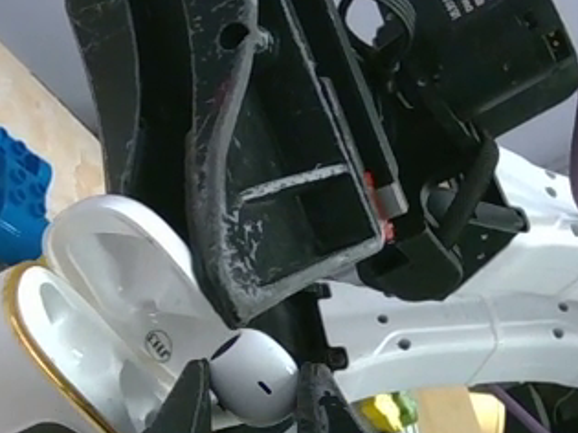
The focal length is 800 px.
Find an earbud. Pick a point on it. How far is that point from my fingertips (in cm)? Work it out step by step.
Where the fingertips would meet: pixel (258, 384), depth ≈ 14.9 cm
Earbud: pixel (254, 371), depth ≈ 15.2 cm
Ahead = object depth - fingertip depth = 15.2 - 14.9 = 0.3 cm
Right of the fingertips ≈ -0.1 cm
Down from the fingertips ≈ -0.2 cm
Total distance = √(ahead² + right² + down²) = √(0.3² + (-0.1)² + (-0.2)²) = 0.4 cm
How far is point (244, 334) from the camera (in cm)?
15.5
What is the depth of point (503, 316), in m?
0.469
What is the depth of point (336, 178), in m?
0.210
